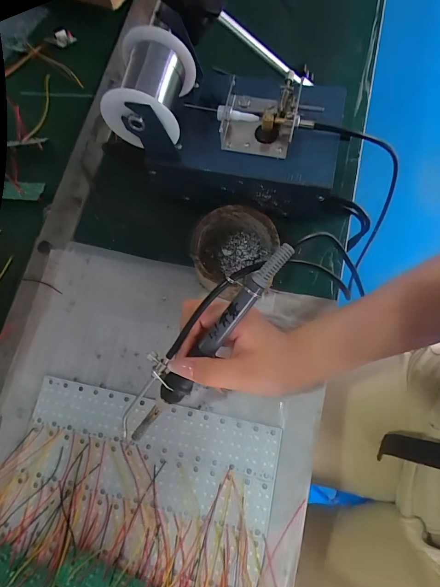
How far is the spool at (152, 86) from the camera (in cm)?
28.8
